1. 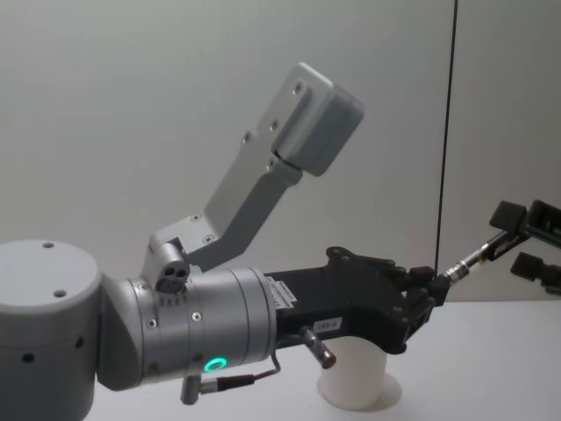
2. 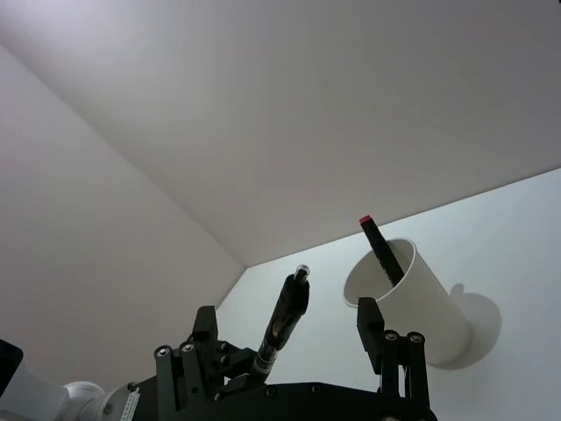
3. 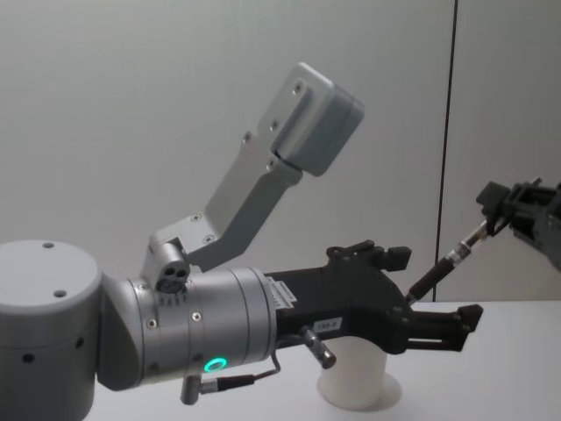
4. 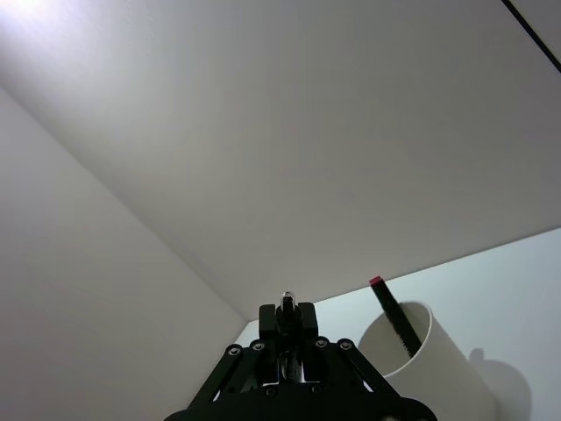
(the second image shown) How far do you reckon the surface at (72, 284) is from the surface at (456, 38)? 81.9cm
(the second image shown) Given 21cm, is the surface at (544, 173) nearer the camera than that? no
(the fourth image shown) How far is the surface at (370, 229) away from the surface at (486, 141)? 22.0cm
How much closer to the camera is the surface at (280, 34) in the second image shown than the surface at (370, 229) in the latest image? 8.4cm
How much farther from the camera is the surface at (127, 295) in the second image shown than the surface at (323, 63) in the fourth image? 36.9cm
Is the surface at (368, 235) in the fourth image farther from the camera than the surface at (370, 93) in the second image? yes
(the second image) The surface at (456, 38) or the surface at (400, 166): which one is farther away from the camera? the surface at (400, 166)
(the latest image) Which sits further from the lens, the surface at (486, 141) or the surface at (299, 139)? the surface at (299, 139)
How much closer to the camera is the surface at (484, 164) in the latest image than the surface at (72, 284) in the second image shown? 32.4cm
